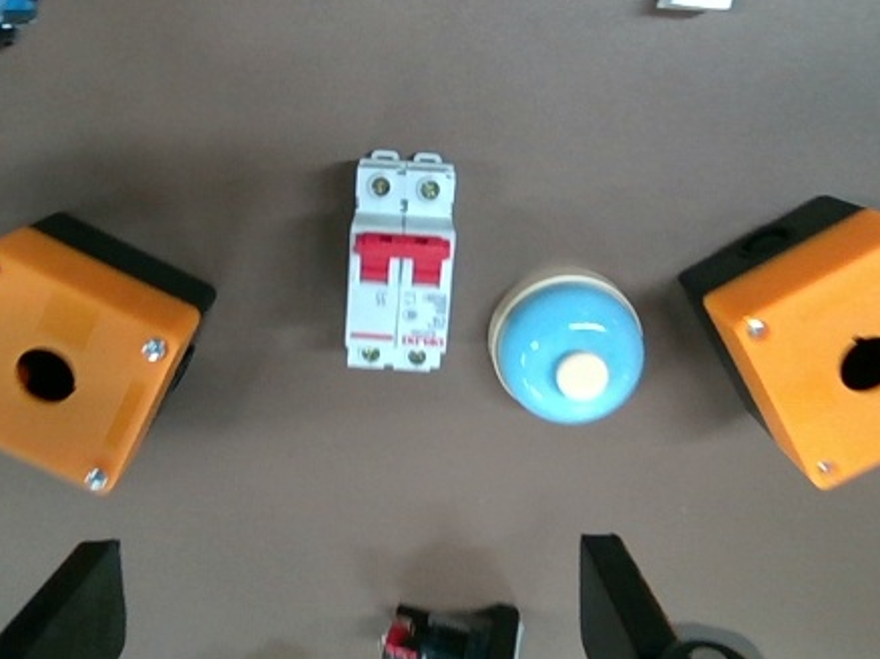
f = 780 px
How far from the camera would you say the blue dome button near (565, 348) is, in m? About 0.299m from the camera.
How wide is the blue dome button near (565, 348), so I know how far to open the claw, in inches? 2.4in wide.
